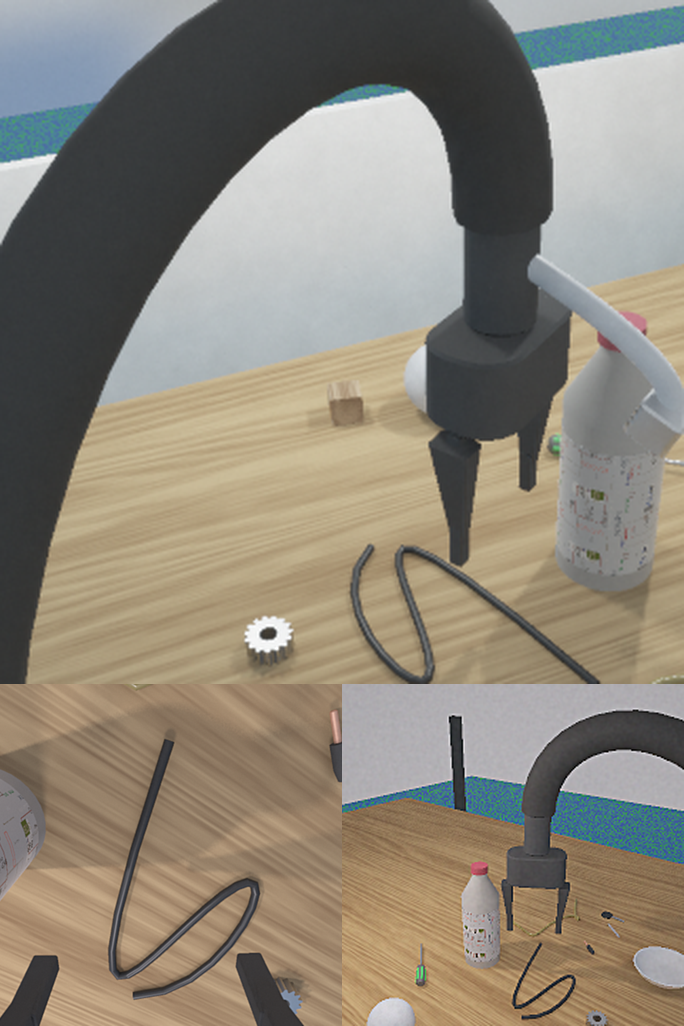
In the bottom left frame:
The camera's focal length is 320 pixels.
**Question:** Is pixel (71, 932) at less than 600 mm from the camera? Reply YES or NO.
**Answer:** YES

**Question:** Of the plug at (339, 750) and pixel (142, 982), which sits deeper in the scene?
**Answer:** pixel (142, 982)

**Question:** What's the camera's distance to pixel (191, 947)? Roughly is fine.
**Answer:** 244 mm

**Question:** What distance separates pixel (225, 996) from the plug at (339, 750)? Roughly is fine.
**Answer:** 199 mm

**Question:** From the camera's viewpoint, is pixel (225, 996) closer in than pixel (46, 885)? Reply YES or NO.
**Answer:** NO

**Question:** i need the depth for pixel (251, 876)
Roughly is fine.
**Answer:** 222 mm

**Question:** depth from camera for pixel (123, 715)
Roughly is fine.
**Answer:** 176 mm

